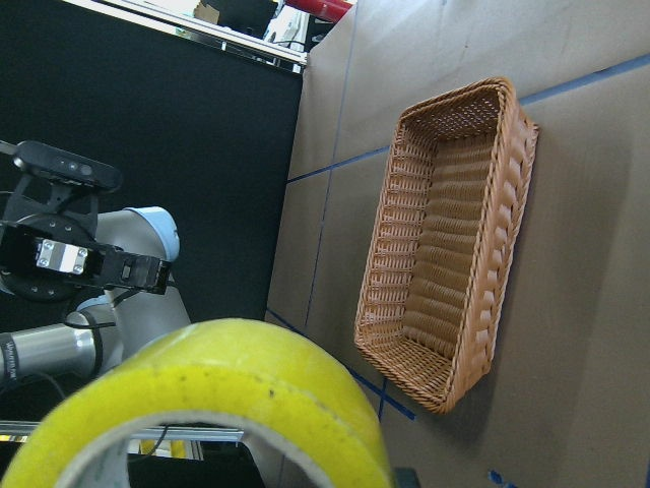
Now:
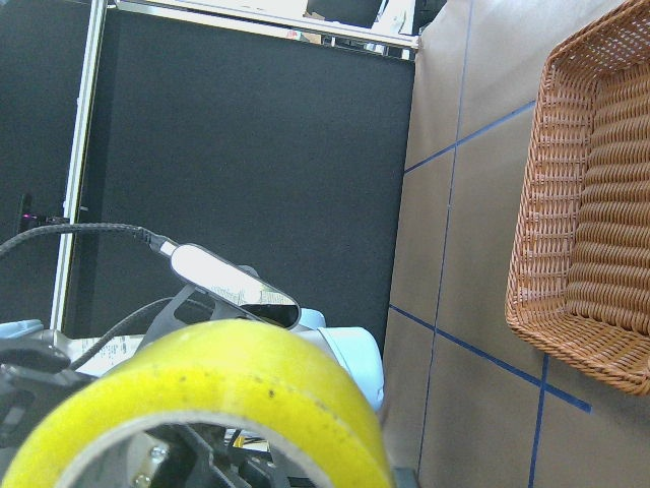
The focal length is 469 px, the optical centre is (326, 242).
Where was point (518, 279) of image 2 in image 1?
[366, 305]
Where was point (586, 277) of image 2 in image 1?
[417, 307]
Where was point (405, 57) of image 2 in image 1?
[295, 70]
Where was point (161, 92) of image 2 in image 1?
[33, 76]
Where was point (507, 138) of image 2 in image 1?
[371, 172]
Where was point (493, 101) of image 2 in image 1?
[363, 134]
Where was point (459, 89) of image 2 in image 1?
[338, 116]
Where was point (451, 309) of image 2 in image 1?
[318, 319]
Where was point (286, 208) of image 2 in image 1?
[167, 209]
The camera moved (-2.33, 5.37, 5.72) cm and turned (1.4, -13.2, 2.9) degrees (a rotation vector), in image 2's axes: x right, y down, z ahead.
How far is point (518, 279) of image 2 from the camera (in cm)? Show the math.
Same point in image 1: (366, 305)
Lens distortion: small
Without the rotation = (366, 305) rotated by (-1.4, 13.2, -2.9) degrees = (483, 315)
Parallax in y = 315 − 279 = 36 px
Pixels from centre = 315 − 242 = 73 px
Depth = (focal length × move down − pixels from centre × move ahead) ÷ parallax = (469 × 5.37 − 73 × 5.72) ÷ 36 = (2518.53 − 417.56) ÷ 36 = 2100.97 ÷ 36 = 58.4 cm
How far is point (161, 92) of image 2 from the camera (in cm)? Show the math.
Same point in image 1: (33, 76)
Lens distortion: small
Without the rotation = (33, 76) rotated by (-1.4, 13.2, -2.9) degrees = (161, 116)
Parallax in y = 116 − 92 = 24 px
Pixels from centre = 116 − 242 = -126 px
Depth = (focal length × move down − pixels from centre × move ahead) ÷ parallax = (469 × 5.37 − (-126) × 5.72) ÷ 24 = (2518.53 − (-720.72)) ÷ 24 = 3239.25 ÷ 24 = 135.0 cm
